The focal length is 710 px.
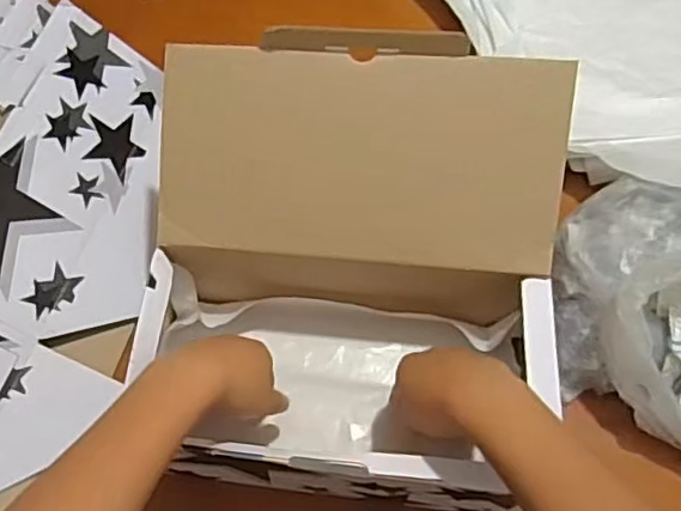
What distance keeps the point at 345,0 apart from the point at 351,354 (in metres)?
0.394

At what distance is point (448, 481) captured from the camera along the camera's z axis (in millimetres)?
456

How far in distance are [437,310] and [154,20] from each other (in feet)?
1.435

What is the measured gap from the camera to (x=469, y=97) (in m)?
0.501

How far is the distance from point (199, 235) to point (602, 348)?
0.303 m

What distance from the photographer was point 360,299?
578 mm

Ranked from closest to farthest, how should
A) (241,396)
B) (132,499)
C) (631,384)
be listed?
1. (132,499)
2. (241,396)
3. (631,384)

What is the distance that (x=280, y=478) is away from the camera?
1.710 ft

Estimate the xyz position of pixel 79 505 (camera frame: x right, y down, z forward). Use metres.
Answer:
(-0.124, 0.118, 0.321)

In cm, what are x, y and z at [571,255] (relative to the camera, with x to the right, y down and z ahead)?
(17.1, 0.0, 58.0)

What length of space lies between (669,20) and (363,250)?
406mm

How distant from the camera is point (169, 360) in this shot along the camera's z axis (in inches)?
16.00

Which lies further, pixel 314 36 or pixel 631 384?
pixel 631 384

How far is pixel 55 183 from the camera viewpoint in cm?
55.7

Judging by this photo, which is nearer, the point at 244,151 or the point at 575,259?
the point at 244,151

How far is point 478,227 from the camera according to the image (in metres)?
0.529

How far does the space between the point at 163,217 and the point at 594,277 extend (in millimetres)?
323

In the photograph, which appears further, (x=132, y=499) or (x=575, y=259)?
(x=575, y=259)

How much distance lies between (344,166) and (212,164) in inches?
3.81

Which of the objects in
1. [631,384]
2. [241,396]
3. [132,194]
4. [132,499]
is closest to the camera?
[132,499]

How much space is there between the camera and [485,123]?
505 millimetres

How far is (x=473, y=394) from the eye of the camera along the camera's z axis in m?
0.435

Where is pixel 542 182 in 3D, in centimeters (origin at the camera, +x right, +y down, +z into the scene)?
(13.2, -5.0, 50.8)
